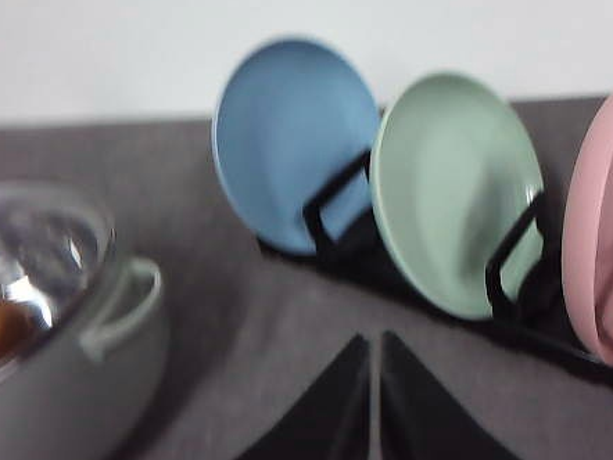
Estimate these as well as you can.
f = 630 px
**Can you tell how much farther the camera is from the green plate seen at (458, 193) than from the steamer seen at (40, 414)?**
Estimated 10.6 cm.

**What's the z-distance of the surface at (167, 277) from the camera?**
That's 63.6 cm.

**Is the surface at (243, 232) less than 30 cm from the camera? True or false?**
false

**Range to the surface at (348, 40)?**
77.9 cm, roughly.

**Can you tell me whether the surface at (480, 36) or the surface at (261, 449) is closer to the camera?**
The surface at (261, 449) is closest.

